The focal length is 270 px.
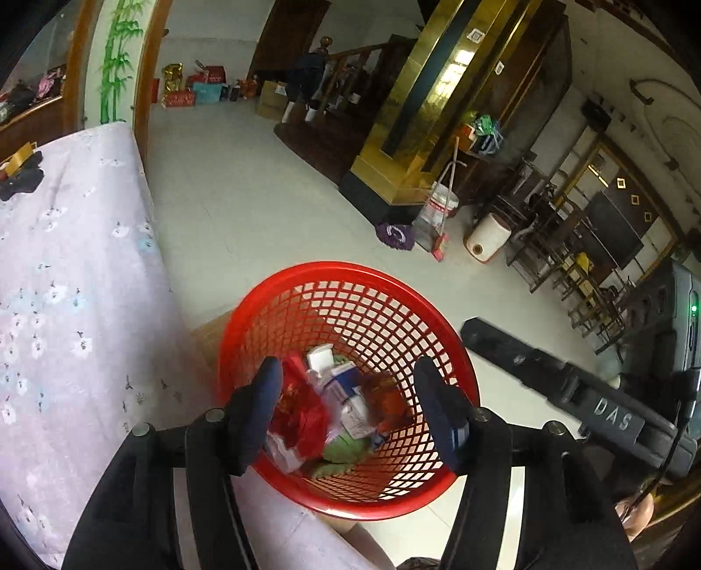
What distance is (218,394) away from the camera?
133mm

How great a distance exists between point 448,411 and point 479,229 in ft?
7.99

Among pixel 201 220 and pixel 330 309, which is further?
pixel 201 220

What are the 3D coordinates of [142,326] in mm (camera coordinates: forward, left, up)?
(156, 154, -26)

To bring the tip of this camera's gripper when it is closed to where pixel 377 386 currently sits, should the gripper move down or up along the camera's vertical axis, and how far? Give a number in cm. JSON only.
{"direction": "down", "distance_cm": 5.7}

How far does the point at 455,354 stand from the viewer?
0.23 meters

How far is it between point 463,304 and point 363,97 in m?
2.46

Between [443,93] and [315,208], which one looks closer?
[443,93]

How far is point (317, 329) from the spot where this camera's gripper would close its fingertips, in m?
0.15

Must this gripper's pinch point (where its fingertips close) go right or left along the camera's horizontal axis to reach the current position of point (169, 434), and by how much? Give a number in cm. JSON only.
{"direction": "left", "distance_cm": 5.8}

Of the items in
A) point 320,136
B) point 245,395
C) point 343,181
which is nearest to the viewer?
point 245,395

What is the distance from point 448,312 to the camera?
1592mm

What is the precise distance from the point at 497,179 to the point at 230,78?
4158 millimetres

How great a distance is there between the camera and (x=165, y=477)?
0.05m

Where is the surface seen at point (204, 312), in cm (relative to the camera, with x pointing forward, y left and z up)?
(99.0, 59.1, -8.7)

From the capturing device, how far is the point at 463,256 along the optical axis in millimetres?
2162

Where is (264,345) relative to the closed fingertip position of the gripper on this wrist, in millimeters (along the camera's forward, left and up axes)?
(87, 71, -11)

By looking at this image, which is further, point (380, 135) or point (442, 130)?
point (380, 135)

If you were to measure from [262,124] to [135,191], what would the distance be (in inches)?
117.77

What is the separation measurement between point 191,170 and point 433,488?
82.39 inches

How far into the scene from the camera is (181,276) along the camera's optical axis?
104.4 cm

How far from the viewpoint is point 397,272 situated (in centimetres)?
163.0

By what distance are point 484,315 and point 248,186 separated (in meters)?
1.87

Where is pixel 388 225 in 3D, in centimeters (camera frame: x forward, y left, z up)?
(185.3, -28.2, 46.9)

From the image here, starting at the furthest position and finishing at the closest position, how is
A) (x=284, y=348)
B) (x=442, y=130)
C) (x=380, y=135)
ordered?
(x=380, y=135)
(x=442, y=130)
(x=284, y=348)

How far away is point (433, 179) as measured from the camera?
1.82 meters

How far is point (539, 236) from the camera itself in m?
2.33
